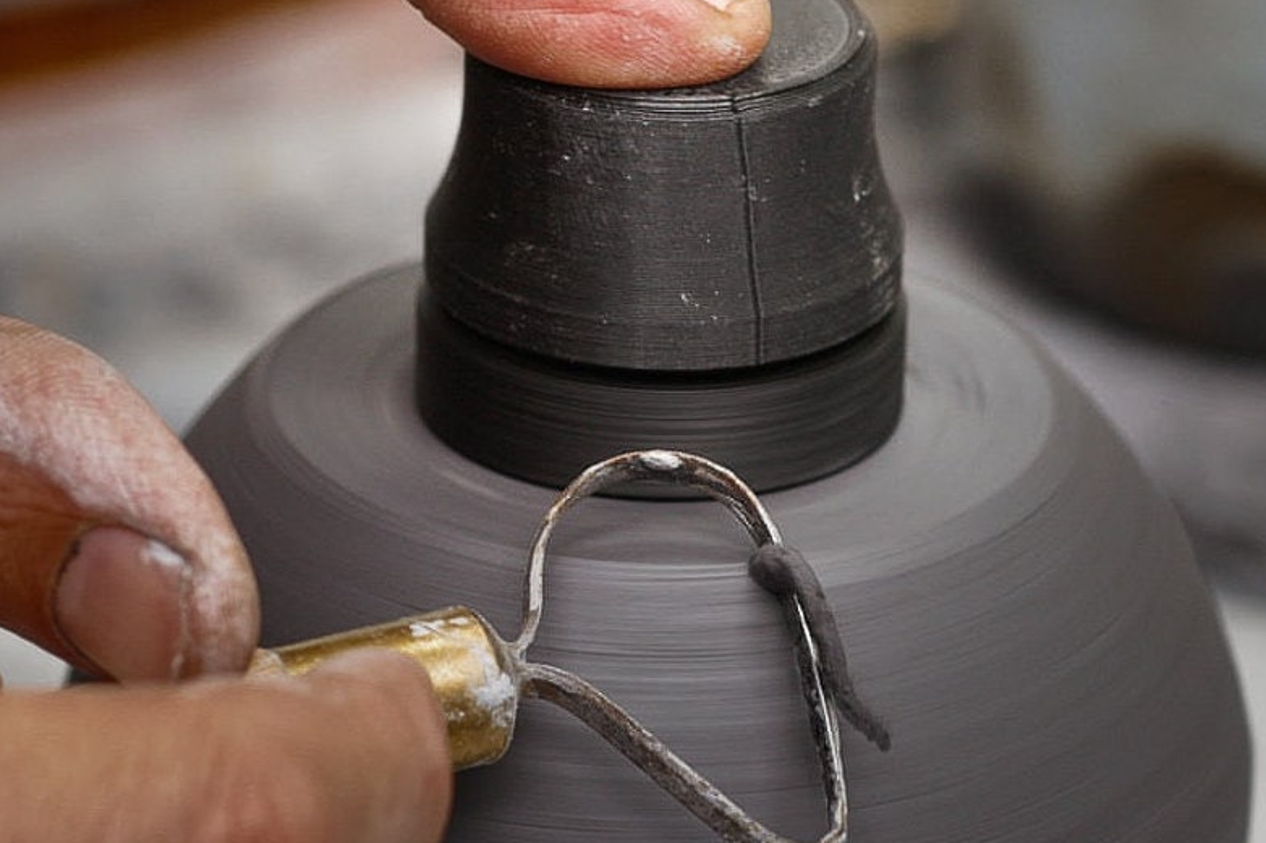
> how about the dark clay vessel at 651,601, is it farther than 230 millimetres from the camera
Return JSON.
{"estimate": true}
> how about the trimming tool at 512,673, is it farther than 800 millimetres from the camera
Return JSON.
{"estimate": false}
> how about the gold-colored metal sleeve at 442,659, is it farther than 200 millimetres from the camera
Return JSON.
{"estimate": true}
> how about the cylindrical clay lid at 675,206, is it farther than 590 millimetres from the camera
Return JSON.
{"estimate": false}
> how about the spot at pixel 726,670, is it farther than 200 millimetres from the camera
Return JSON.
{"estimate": true}
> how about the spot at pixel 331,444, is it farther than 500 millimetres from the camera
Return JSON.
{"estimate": false}
